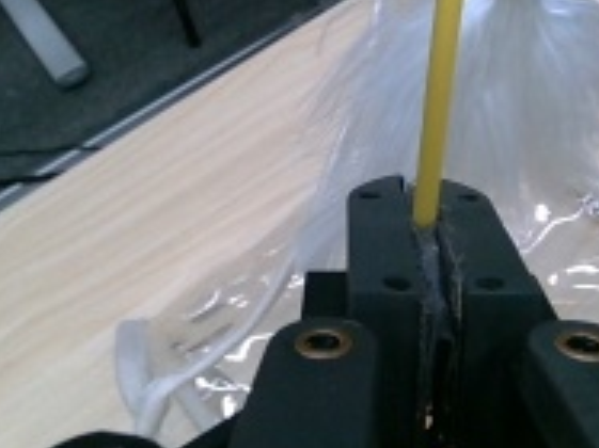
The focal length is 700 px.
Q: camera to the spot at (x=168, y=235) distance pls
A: 42.7 cm
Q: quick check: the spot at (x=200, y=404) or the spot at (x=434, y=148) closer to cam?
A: the spot at (x=434, y=148)
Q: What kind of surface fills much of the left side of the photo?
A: It is a light-coloured tabletop with a wood-grain look.
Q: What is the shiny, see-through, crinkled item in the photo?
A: It is a sheet or bag of clear plastic.
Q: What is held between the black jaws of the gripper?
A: A thin yellow stick is held between the black jaws.
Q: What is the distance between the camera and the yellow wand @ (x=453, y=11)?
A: 9.2 cm
